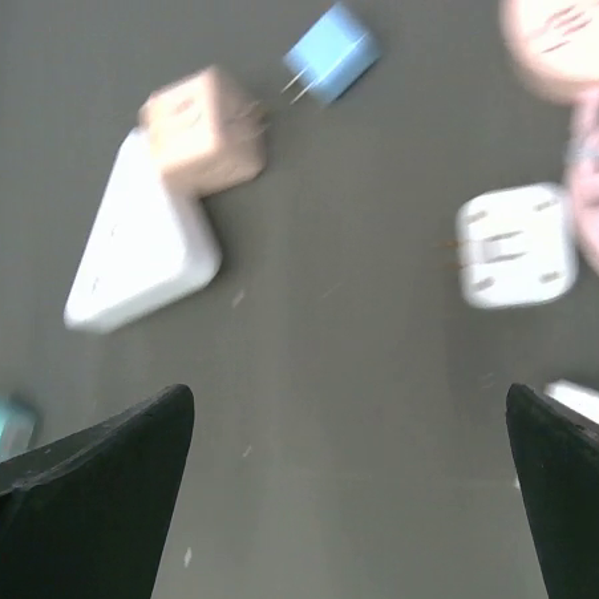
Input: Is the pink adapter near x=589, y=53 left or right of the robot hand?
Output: right
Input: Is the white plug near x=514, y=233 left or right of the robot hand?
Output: right
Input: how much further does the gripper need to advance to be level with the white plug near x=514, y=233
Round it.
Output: 14cm
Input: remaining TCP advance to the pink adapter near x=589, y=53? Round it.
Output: 20cm
